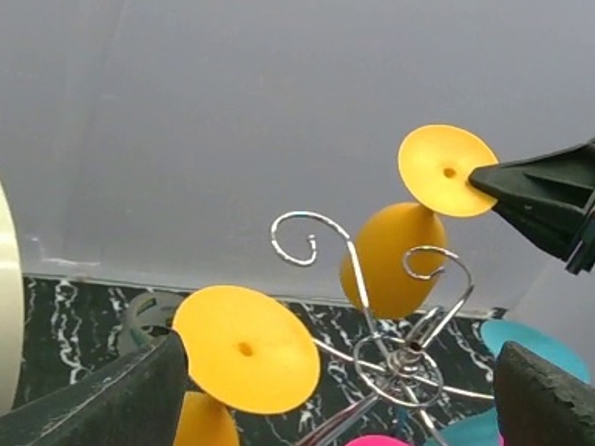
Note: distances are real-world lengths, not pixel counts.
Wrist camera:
- the spot at pixel (248, 179) distance from the spot at pixel (209, 178): 5.0 centimetres
- the spot at pixel (373, 289) distance from the spot at pixel (34, 82): 43.1 centimetres
- the spot at pixel (490, 187) distance from the spot at pixel (583, 238): 6.8 centimetres
